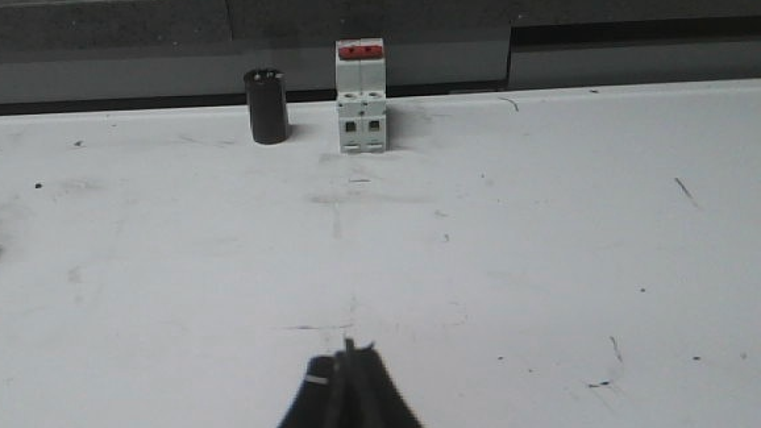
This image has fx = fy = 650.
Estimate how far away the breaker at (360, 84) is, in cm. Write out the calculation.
Real size ~ 8.1 cm
Edges: (359, 40), (362, 152)
Apparent size = sqrt((362 - 359)**2 + (152 - 40)**2) = 112 px
Depth = focal length * real size / apparent size = 650 * 8.1 / 112 = 47.0 cm
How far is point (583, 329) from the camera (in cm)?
32.9
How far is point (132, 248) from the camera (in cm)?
41.4
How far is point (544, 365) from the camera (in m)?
0.312
